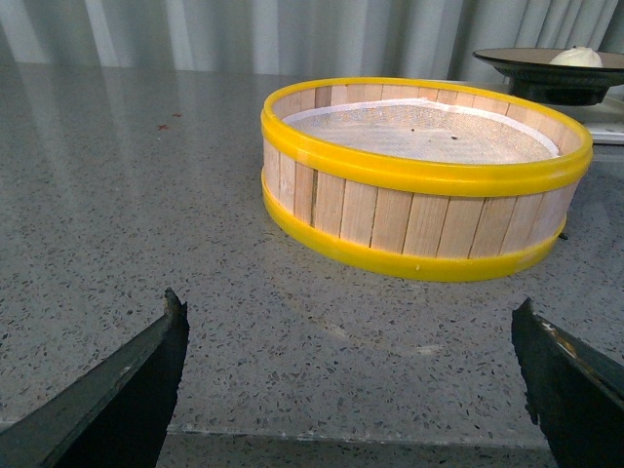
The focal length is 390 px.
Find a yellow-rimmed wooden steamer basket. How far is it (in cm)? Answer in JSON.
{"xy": [425, 219], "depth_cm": 19.5}
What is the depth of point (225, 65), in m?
0.730
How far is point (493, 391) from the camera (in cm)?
15.6
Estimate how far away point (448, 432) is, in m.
0.141
